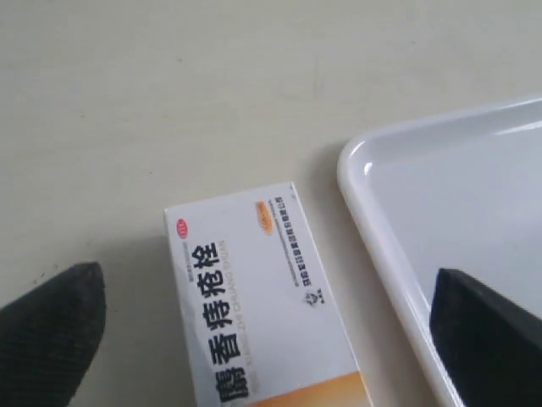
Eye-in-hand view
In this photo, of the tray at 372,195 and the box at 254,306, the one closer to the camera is the box.
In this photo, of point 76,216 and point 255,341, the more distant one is point 76,216.
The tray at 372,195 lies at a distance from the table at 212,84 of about 120 millimeters.
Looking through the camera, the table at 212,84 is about 262 millimeters away.
